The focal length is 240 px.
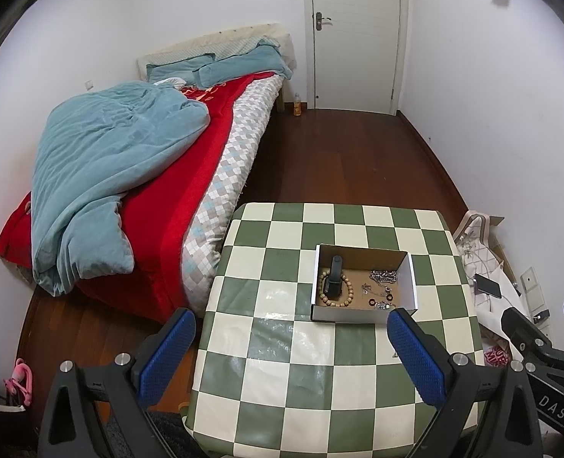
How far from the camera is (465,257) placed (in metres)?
0.68

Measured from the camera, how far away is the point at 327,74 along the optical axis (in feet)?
5.91

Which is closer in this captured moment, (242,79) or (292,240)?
(292,240)

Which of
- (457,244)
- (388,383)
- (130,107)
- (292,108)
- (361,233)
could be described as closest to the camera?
(388,383)

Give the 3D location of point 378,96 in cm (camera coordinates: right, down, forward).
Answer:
(92.5, -131.0, 189.1)

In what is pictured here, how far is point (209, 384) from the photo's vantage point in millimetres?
318

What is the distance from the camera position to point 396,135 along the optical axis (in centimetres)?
171.6

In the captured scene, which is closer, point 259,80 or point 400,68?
point 259,80

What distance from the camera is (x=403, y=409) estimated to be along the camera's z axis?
10.21 inches

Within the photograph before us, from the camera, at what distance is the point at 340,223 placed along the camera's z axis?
531mm

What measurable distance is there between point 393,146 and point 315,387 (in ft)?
5.75

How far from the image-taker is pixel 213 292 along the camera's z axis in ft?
1.44

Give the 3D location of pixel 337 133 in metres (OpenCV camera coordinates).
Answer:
(0.436, -0.770, 1.724)

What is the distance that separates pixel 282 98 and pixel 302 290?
6.886 feet

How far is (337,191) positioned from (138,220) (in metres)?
1.02

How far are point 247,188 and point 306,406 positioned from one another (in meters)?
1.17

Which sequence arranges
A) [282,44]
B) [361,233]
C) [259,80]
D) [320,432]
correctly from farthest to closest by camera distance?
[282,44]
[259,80]
[361,233]
[320,432]

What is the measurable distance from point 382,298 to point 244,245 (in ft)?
1.01

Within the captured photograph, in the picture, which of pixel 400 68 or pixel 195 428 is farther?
pixel 400 68

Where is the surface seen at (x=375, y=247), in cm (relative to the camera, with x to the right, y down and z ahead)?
(20.3, 3.8, 48.1)

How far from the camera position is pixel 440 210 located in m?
1.13

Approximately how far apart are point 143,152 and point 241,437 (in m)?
0.75

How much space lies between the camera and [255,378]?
32.6 centimetres
